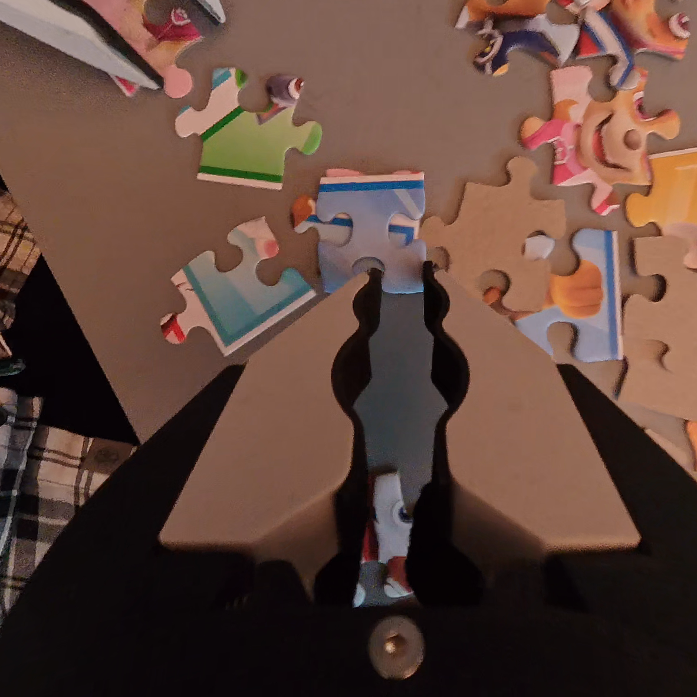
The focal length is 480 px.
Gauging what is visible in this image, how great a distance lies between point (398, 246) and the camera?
0.158 meters

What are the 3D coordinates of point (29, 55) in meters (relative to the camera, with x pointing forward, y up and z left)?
(0.179, 0.106, 0.112)

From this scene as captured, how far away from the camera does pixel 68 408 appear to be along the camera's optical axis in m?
0.299

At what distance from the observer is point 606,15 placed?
0.469 ft

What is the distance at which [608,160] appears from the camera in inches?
5.71

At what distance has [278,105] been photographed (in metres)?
0.164

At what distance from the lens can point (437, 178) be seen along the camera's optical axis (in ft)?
0.512

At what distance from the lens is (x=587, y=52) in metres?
0.145

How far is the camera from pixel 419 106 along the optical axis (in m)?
0.157

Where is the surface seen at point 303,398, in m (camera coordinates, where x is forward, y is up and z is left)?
(0.088, -0.008, 0.007)

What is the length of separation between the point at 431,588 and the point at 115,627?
0.120 metres

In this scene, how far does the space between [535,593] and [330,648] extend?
25mm

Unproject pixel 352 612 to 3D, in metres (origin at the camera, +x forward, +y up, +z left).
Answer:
(0.055, -0.029, -0.001)

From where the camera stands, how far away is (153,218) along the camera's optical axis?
172 mm
